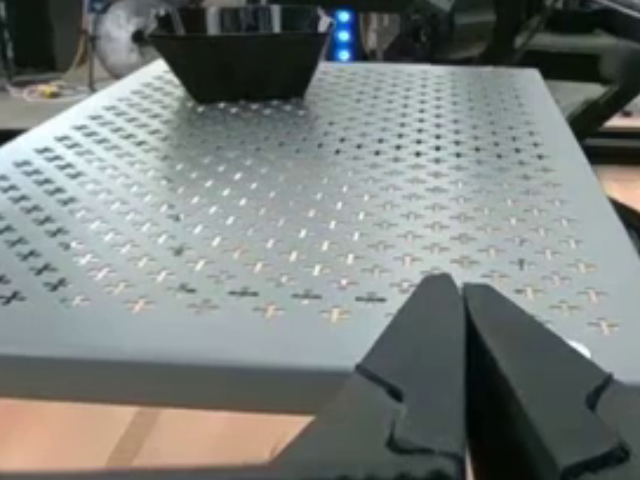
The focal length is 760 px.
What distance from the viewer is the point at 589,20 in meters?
0.89

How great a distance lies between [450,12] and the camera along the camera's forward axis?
0.68 metres

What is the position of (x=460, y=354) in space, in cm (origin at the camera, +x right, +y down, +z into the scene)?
(1.5, 1.2, 8.1)

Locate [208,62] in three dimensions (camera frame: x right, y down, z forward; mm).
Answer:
(-49, -79, 340)

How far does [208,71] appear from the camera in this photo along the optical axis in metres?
0.34

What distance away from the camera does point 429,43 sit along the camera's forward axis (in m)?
0.70

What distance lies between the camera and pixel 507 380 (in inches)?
3.01

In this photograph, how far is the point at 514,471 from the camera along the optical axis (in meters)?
0.08

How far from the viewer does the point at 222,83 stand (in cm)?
34.5

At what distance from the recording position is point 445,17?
0.68 meters

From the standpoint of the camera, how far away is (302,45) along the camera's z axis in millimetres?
346
